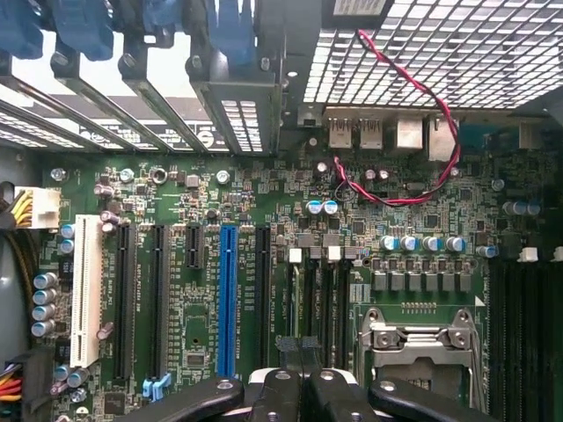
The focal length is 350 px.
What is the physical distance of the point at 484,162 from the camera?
8.51 inches

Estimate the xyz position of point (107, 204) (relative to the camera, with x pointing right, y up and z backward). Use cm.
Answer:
(-10.5, 0.6, -20.9)

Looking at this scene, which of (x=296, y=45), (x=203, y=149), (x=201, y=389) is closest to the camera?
(x=201, y=389)

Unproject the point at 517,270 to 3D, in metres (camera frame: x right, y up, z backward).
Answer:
(0.143, -0.033, -0.207)

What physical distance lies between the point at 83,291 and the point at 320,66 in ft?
0.570

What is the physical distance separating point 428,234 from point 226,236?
0.124 m

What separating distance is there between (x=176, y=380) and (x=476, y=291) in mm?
191

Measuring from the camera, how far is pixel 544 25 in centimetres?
10.5

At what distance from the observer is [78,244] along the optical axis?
0.638 feet

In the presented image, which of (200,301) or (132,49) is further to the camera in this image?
(200,301)

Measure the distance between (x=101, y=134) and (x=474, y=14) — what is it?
165mm

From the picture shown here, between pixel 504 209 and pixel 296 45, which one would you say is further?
pixel 504 209

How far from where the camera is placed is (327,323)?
0.683 ft

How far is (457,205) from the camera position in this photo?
0.705 ft

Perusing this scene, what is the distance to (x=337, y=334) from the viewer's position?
0.209 metres

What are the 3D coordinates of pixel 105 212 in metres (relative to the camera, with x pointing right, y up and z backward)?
(-0.102, 0.002, -0.199)

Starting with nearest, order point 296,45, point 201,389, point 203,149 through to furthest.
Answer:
point 201,389, point 296,45, point 203,149

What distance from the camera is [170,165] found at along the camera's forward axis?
0.212m

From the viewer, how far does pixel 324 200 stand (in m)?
0.213

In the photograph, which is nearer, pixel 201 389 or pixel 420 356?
pixel 201 389

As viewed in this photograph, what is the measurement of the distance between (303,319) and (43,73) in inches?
6.76

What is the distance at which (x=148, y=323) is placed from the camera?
20.8 centimetres

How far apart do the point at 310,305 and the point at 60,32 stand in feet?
0.571
